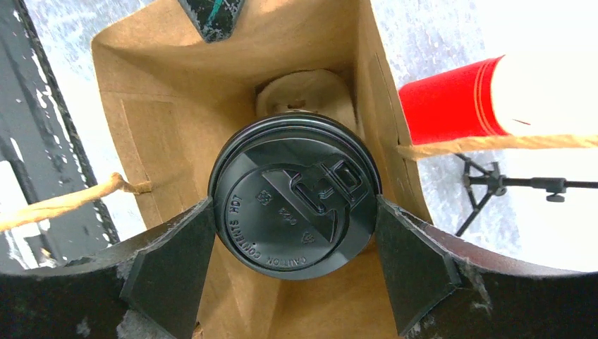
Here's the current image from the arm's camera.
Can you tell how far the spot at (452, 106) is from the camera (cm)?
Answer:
39.4 cm.
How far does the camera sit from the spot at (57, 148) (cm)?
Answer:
28.3 cm.
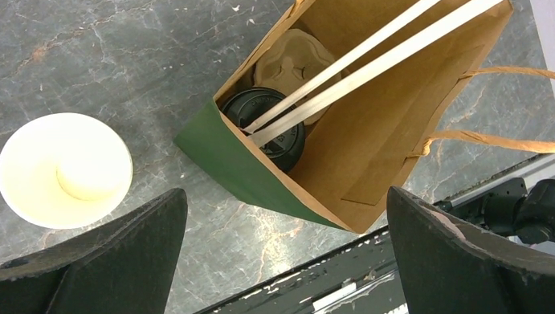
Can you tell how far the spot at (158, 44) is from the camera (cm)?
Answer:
41.9 cm.
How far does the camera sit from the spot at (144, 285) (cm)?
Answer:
10.7 cm.
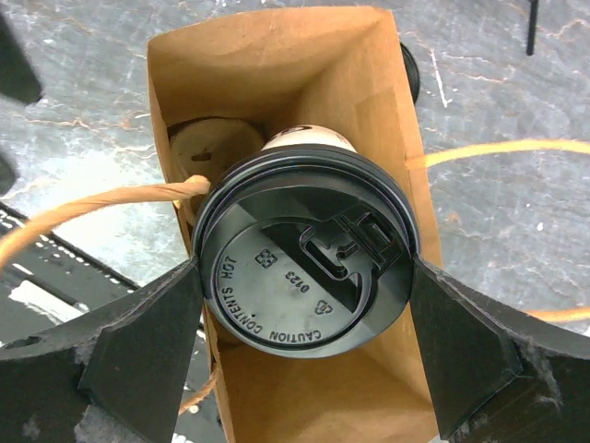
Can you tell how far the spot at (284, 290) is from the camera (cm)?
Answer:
14.9 cm.
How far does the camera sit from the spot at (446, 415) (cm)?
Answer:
10.6 cm.
